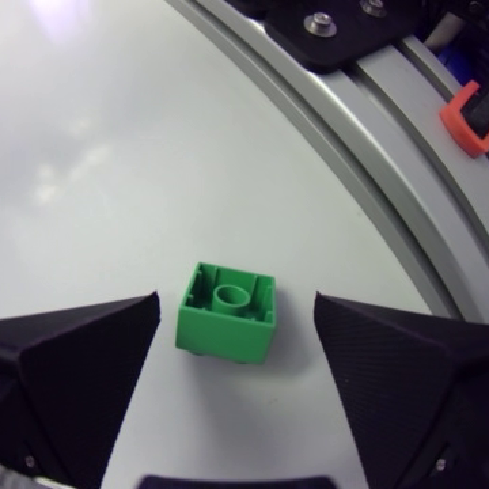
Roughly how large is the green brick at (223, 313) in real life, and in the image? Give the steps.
Physical size: about 3.2 cm
Edges: (181, 304), (274, 324)
Apparent size = sqrt((274 - 181)^2 + (324 - 304)^2) = 95 px
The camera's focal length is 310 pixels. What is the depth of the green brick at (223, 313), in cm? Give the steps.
Distance = focal length * physical size / apparent size = 310 * 3.2 / 95 = 10.4 cm
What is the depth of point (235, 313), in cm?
10.1
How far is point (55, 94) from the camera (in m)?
0.15
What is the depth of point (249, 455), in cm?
11.3
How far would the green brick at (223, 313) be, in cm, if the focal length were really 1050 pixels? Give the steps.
Distance = focal length * physical size / apparent size = 1050 * 3.2 / 95 = 35.4 cm
